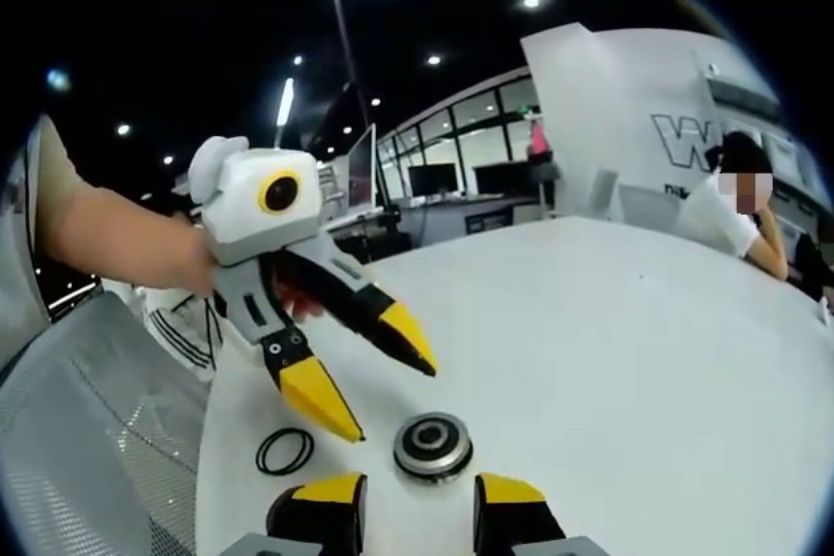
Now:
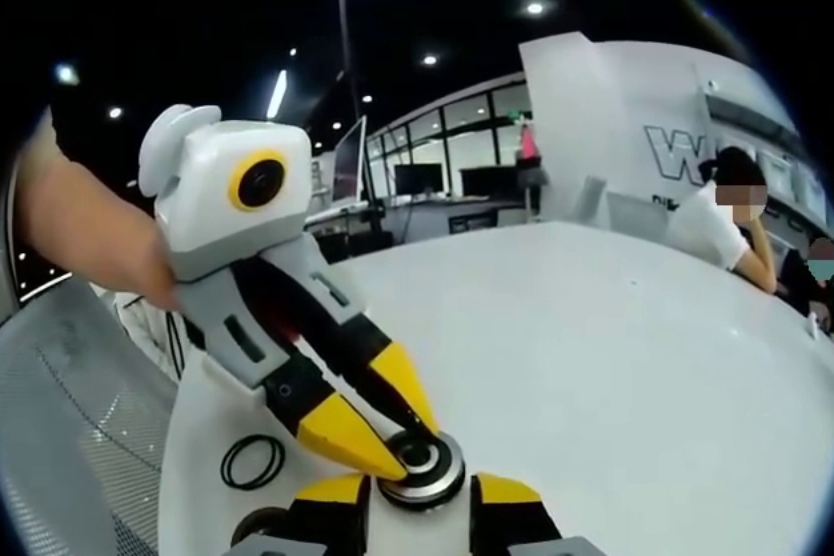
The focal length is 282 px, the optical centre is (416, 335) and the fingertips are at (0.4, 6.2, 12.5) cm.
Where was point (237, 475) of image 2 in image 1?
[271, 462]
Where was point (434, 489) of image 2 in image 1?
[443, 462]
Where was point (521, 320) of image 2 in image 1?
[530, 316]
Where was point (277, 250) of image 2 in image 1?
[299, 244]
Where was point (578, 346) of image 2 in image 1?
[583, 338]
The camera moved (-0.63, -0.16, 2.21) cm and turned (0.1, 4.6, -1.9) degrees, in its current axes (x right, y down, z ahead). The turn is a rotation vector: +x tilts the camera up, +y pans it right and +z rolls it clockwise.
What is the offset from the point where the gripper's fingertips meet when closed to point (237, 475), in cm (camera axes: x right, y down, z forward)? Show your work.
Match in image 1: (271, 462)
Lens distortion: too large to triangulate
Depth ≈ 13.4 cm
Right of the camera ≈ -11.1 cm
Down from the camera ≈ 8.7 cm
Offset = (right, down, depth) - fingertips = (-11.1, 8.7, 13.4) - (0.4, 6.2, 12.5) = (-11.5, 2.5, 0.9) cm
Would closing now pinch that exact spot? no
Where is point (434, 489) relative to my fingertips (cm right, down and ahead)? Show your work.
Match in image 1: (443, 462)
Lens distortion: too large to triangulate
Depth ≈ 11.0 cm
Right of the camera ≈ 0.8 cm
Down from the camera ≈ 6.7 cm
Offset = (right, down, depth) - fingertips = (0.8, 6.7, 11.0) - (0.4, 6.2, 12.5) = (0.4, 0.5, -1.5) cm
Would closing now pinch that exact spot? yes
